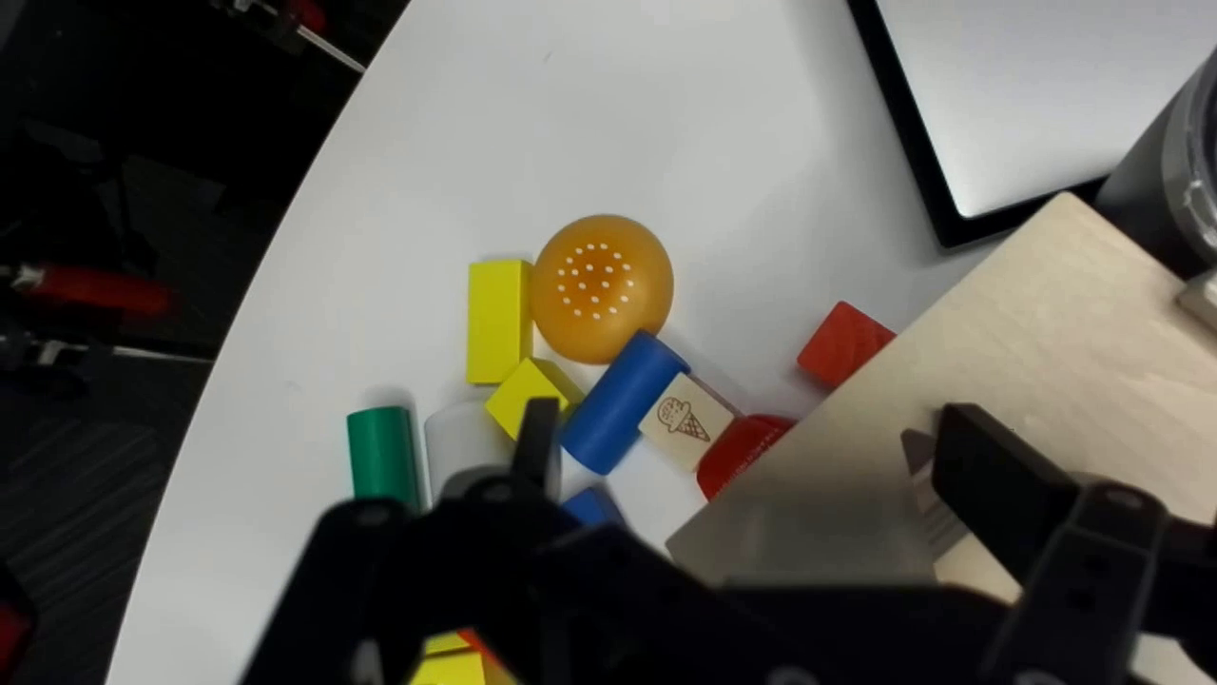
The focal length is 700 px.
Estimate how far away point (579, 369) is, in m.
0.322
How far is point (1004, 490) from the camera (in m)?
0.132
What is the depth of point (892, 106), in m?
0.284
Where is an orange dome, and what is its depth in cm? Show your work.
Pixel: (602, 269)
Edges: (537, 326), (662, 247)
Size in the image = √((662 - 537)² + (326 - 247)²) = 148 px
Real size ≈ 6.7 cm
Distance from the camera = focal length × real size / size in the image = 700 × 6.7 / 148 = 31.7 cm
